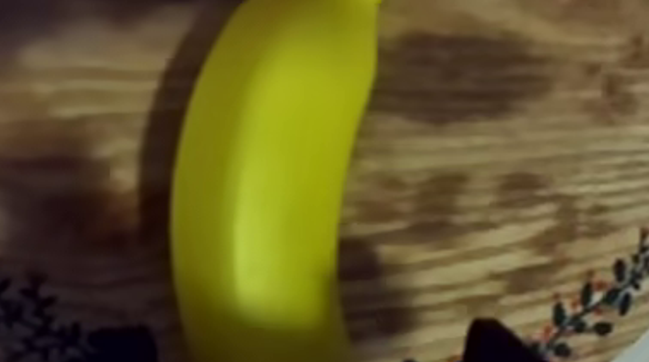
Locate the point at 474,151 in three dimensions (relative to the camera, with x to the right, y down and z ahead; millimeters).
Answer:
(41, -8, 178)

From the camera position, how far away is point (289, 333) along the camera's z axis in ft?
0.415

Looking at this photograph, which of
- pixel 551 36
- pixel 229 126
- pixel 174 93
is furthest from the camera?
pixel 551 36

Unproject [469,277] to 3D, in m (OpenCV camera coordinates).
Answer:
(0.041, 0.027, 0.185)

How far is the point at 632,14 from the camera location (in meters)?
0.183

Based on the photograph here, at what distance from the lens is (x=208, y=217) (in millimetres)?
125

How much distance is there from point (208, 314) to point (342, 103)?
0.049 meters

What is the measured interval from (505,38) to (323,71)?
0.231ft

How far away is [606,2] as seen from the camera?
7.06 inches

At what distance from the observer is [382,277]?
0.177 metres

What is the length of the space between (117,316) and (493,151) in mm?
108

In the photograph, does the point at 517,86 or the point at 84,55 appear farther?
the point at 517,86

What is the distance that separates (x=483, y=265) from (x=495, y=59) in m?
0.058

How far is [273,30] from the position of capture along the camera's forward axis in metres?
0.125

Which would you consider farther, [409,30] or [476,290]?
[476,290]

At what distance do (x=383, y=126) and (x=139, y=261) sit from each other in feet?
0.226

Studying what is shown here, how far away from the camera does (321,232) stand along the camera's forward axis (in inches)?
5.10

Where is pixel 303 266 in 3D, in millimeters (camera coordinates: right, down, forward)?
(-4, 16, 127)

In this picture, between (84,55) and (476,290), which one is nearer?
(84,55)

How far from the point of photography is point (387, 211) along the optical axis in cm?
17.4

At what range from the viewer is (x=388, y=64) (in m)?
0.164

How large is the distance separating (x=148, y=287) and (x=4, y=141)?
4.9 centimetres

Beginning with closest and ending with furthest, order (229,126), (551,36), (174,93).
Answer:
(229,126) → (174,93) → (551,36)
